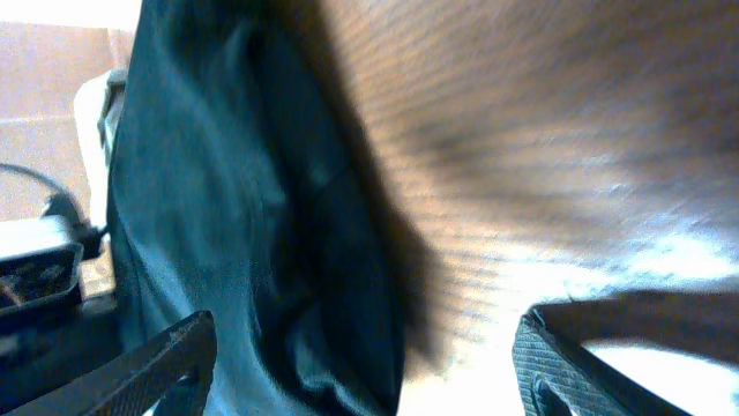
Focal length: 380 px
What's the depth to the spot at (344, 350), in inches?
Roughly 5.0 in.
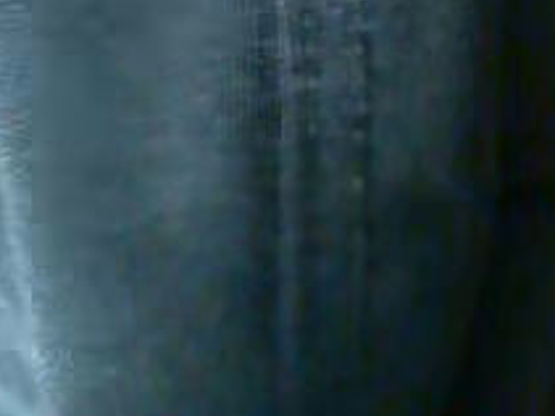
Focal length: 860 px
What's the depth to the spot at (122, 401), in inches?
Roughly 2.8 in.
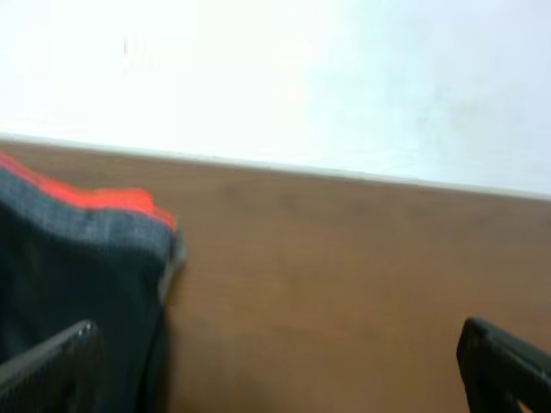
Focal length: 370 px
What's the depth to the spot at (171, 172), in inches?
Roughly 23.0 in.
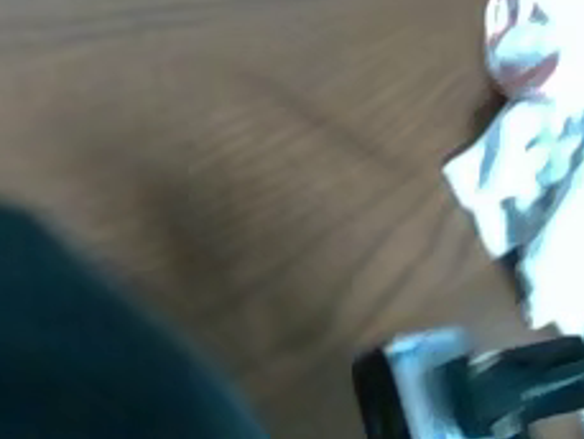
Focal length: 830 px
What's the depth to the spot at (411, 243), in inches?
Roughly 19.1 in.
